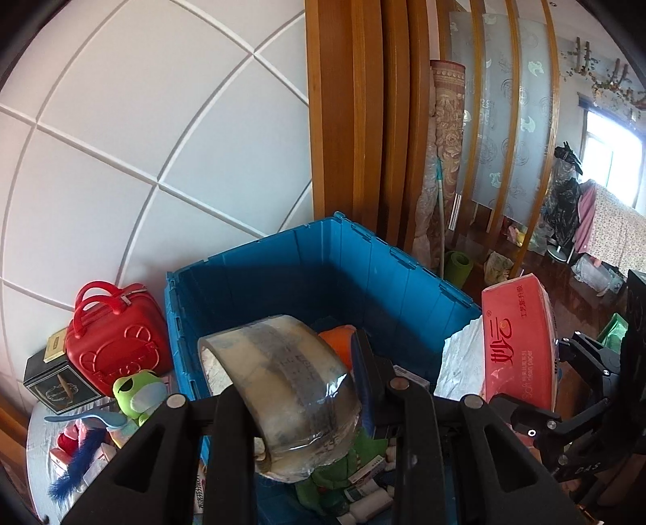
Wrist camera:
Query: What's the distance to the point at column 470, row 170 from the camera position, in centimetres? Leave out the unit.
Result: 109.6
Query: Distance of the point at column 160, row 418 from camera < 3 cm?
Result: no
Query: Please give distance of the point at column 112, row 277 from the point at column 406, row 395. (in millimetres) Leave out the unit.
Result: 734
